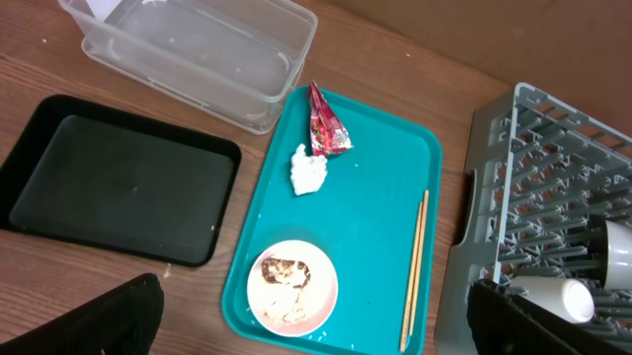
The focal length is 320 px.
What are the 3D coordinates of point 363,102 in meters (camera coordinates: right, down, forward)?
(0.089, -0.145, 0.607)

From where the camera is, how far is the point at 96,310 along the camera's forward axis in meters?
0.07

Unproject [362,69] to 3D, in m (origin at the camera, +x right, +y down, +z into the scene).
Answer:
(0.091, -0.216, 0.633)

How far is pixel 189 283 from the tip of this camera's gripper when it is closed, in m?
0.39

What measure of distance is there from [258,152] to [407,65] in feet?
1.23

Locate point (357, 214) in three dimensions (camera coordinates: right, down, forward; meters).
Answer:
(0.067, 0.059, 0.527)

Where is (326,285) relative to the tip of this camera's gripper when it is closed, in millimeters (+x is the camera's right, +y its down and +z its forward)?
(14, 120, 366)

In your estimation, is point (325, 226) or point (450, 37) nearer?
point (325, 226)

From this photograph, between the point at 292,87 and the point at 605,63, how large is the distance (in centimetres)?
61.2

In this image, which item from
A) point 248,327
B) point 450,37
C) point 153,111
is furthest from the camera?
point 450,37

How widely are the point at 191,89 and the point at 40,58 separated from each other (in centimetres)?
22.2

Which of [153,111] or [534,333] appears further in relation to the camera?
[153,111]

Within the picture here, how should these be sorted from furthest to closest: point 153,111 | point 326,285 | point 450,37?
point 450,37, point 153,111, point 326,285

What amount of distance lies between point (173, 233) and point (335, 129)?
289 millimetres

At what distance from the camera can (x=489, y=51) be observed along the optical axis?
26.31 inches

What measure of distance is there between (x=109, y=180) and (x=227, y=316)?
248mm

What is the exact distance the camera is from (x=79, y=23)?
0.43 m

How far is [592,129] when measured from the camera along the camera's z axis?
2.110ft

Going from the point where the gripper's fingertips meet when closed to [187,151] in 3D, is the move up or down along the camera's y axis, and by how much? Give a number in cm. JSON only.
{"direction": "up", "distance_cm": 7.5}

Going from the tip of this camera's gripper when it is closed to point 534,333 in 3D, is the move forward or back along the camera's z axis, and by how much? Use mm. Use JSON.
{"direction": "back", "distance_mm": 28}

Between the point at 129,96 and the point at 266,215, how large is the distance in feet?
0.92

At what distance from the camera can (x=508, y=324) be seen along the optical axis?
0.08m

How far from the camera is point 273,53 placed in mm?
582

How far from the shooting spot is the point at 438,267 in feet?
1.77

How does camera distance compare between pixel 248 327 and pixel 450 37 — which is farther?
pixel 450 37

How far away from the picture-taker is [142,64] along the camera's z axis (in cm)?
47.3

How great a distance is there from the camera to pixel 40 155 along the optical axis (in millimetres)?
429
